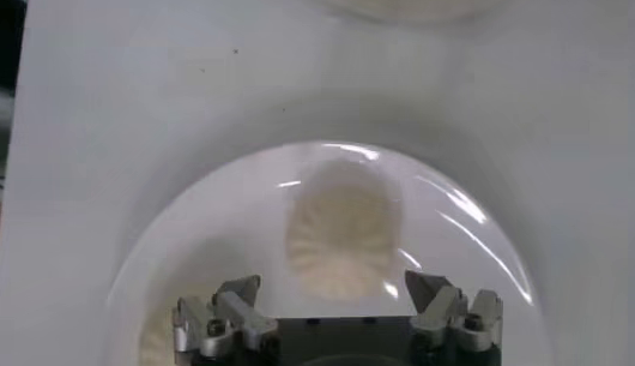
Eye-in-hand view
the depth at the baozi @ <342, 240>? 28.5 cm
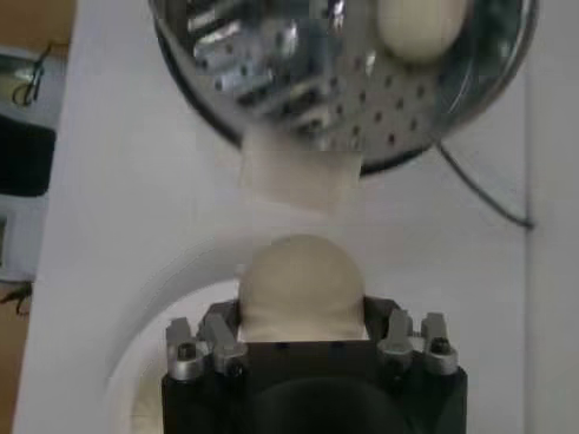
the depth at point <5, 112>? 95.4 cm
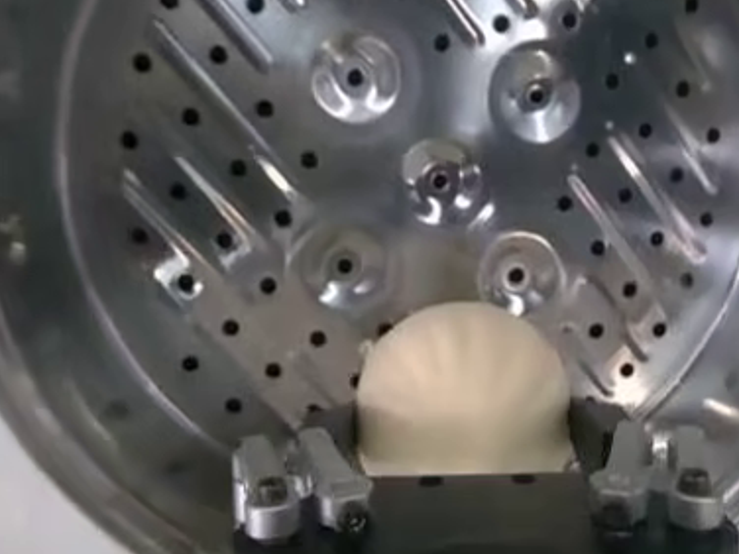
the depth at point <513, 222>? 26.4 cm
